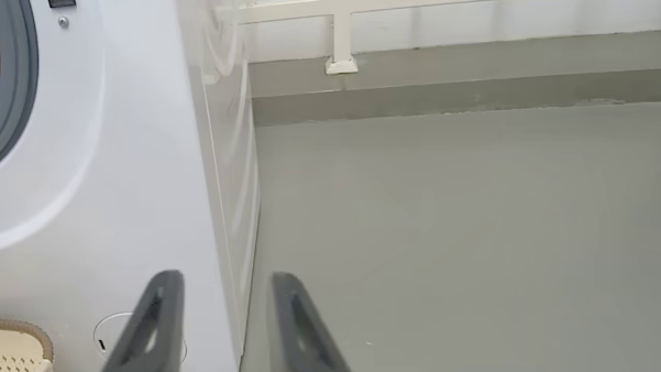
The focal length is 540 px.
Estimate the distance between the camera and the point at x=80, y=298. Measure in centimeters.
53.0 cm
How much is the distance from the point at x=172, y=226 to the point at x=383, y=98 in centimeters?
81.5 cm
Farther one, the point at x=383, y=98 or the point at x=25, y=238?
the point at x=383, y=98
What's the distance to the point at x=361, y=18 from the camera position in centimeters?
127.6 cm
